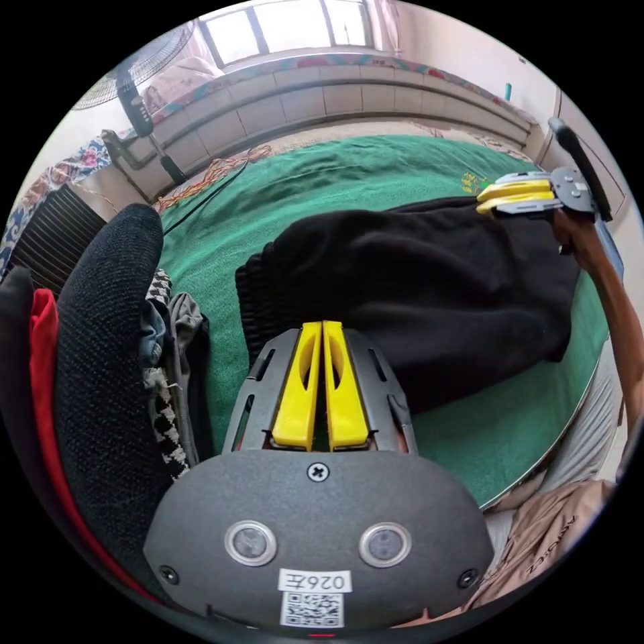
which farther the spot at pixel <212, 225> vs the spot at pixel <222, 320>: The spot at pixel <212, 225>.
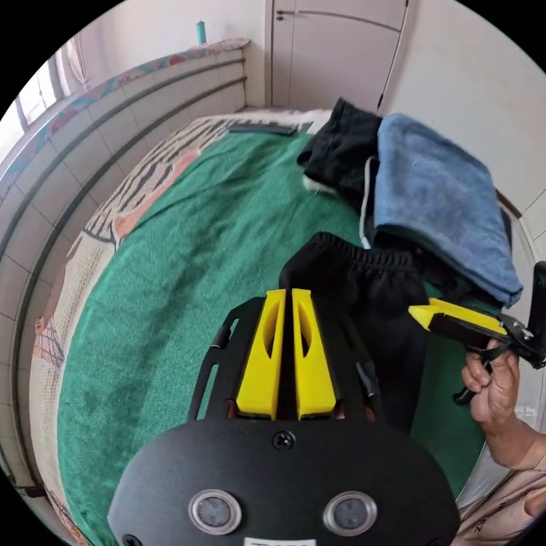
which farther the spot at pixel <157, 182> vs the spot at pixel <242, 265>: The spot at pixel <157, 182>.
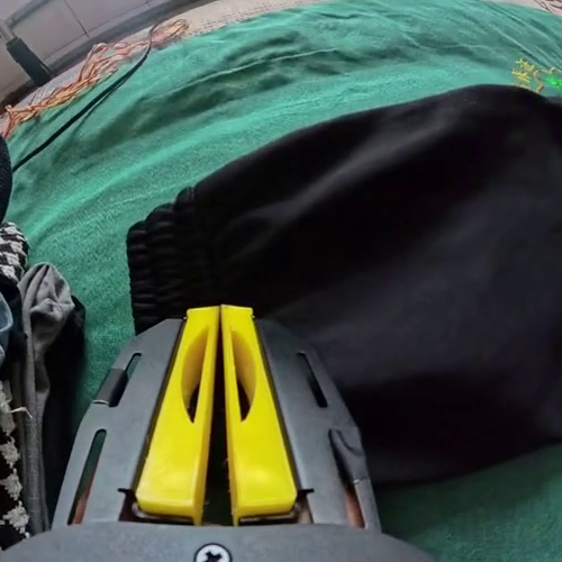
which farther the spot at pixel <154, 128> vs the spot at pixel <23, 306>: The spot at pixel <154, 128>.
